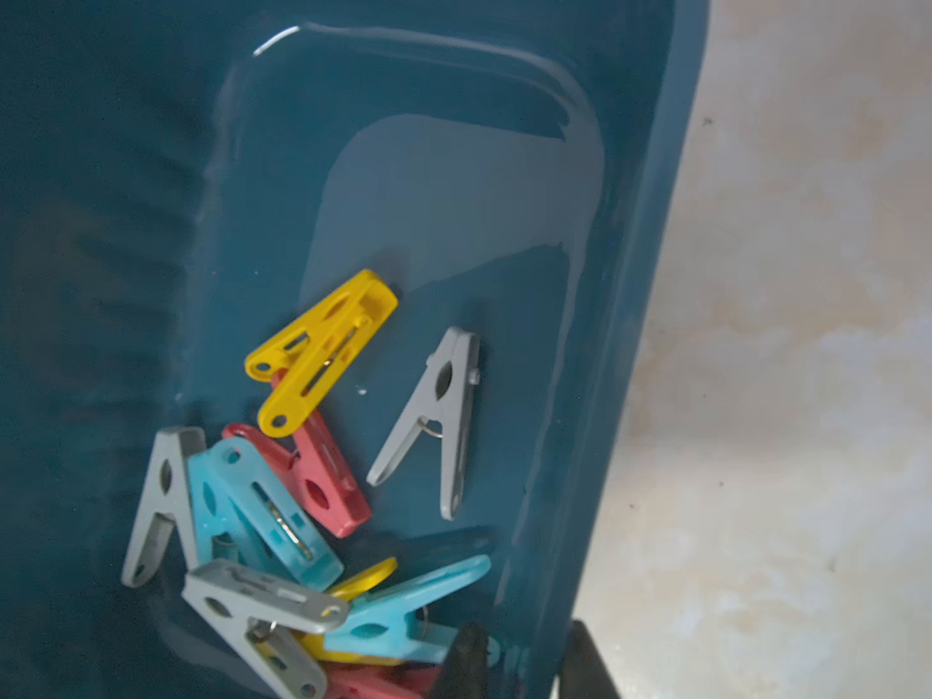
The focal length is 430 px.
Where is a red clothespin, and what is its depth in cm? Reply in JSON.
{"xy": [316, 475], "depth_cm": 15.2}
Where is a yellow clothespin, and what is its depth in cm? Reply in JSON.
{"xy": [316, 347], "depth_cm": 14.6}
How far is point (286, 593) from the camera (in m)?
0.147
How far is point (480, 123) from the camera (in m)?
0.146
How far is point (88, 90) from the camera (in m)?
0.132
